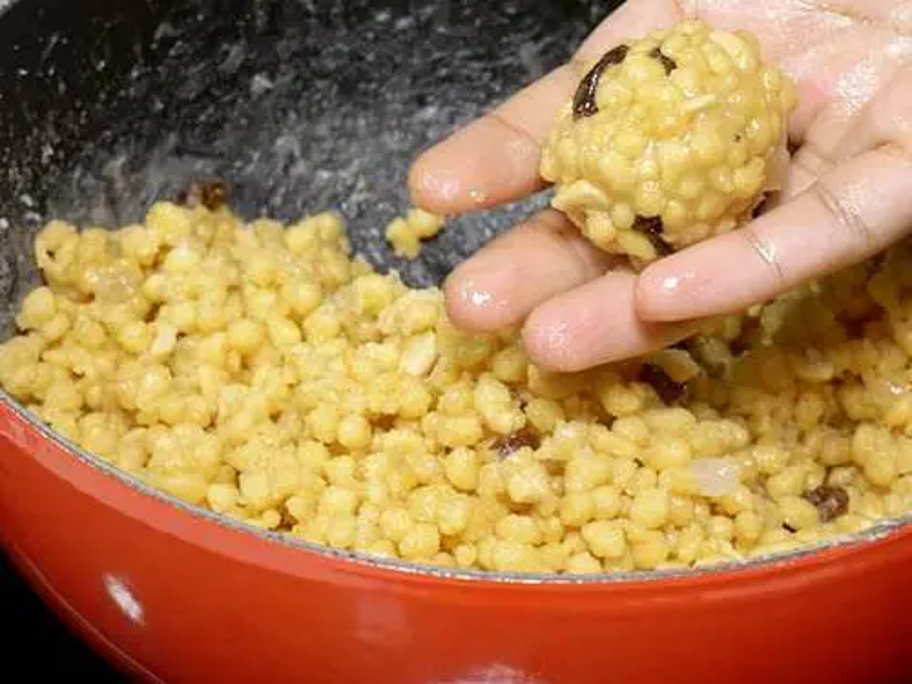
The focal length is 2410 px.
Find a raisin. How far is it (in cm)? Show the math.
Position in the image: (591, 82)
Endpoints: (573, 117), (619, 46)
Span in the image = sqrt((619 - 573)^2 + (117 - 46)^2) = 85 px
Actual span: about 1.4 cm
Depth = focal length * actual span / span in the image = 2410 * 1.4 / 85 = 39.7 cm
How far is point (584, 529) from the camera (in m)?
0.40
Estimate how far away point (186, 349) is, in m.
0.44
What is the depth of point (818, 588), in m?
0.35
